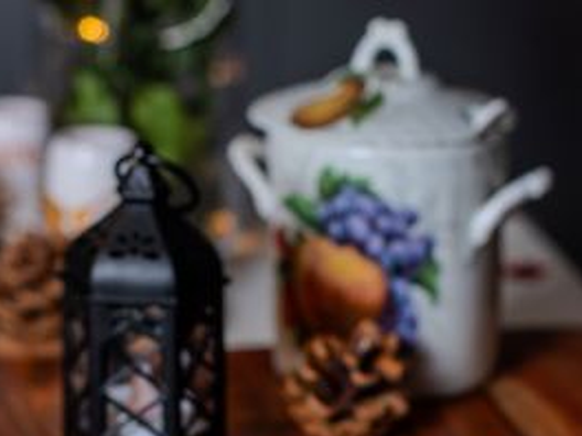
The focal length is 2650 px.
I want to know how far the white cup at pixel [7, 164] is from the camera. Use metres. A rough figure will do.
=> 1.7 m
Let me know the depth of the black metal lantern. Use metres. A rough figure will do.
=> 1.3 m
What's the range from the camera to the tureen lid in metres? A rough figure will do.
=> 1.4 m
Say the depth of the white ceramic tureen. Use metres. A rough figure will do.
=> 1.4 m
